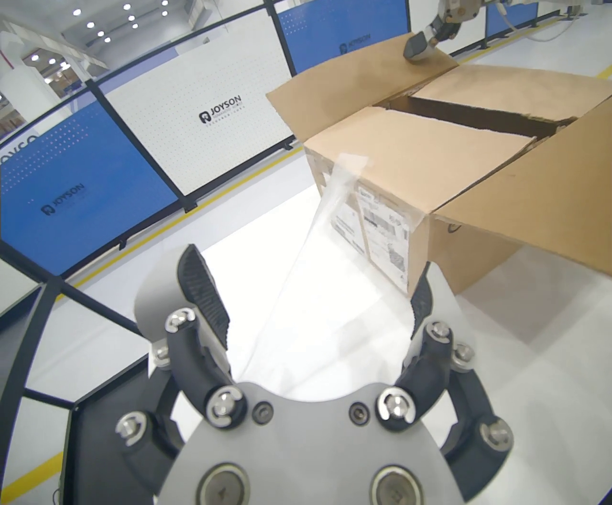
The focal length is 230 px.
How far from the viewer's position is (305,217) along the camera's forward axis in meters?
0.477

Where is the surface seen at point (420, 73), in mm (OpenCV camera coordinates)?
(171, -286, 350)

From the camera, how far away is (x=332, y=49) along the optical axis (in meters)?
2.116

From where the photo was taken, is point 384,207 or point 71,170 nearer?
point 384,207

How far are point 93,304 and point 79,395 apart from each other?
1.202m

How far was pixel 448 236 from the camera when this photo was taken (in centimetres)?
18.5

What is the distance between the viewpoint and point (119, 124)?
1679mm

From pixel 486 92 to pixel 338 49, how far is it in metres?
2.586

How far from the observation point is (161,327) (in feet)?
0.229

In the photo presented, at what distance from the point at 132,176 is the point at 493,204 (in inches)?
98.41

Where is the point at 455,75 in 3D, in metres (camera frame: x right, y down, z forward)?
(0.219, -0.272, 0.329)

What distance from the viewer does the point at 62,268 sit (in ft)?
6.441

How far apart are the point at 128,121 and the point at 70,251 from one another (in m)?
1.286

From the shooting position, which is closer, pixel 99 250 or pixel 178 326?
pixel 178 326

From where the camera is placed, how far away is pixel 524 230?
0.447 ft

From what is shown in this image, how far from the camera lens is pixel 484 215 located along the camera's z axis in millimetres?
145

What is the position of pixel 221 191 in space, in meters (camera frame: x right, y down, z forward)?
(-0.924, -0.620, 2.295)

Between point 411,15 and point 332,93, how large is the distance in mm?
3159

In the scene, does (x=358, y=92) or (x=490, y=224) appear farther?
(x=358, y=92)

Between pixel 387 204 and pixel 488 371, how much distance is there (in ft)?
0.638

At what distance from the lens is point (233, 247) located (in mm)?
486

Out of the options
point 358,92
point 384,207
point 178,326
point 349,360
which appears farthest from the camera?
point 358,92

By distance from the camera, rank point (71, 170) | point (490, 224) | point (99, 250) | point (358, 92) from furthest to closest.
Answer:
point (99, 250) → point (71, 170) → point (358, 92) → point (490, 224)
